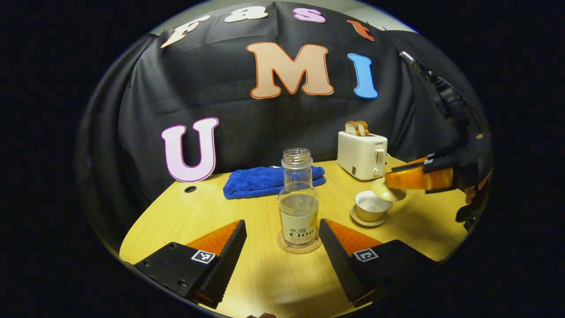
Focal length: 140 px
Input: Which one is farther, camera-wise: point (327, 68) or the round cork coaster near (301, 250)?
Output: I'd go with point (327, 68).
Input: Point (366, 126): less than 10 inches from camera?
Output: nope
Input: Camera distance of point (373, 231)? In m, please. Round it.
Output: It's about 0.21 meters away.
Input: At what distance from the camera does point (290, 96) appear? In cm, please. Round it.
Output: I'd estimate 50 centimeters.
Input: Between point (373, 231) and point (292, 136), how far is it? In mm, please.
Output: I get 482 millimeters.
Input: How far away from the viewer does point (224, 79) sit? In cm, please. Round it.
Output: Roughly 44 centimeters from the viewpoint.
